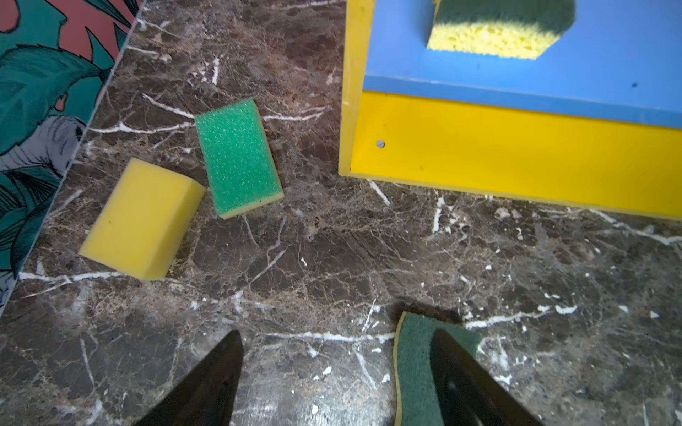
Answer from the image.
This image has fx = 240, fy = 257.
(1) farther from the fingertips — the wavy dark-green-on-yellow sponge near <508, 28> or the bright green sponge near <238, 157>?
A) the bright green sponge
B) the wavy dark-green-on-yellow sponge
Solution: A
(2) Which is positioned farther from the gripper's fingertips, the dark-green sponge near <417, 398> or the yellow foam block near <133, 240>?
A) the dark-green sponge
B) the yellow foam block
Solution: B
